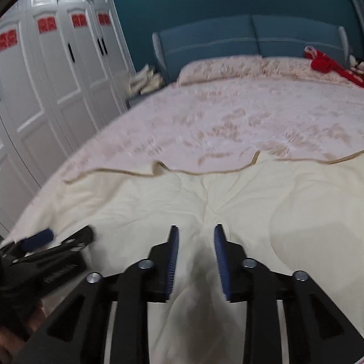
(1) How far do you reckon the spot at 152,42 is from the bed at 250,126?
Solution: 1.658 metres
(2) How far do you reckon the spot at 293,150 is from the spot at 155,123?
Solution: 0.451 metres
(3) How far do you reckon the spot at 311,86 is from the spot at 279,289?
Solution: 1.066 metres
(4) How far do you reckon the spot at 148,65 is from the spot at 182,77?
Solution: 0.823 metres
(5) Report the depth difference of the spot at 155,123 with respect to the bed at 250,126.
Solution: 0.191 metres
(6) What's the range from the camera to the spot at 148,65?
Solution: 1.643 metres
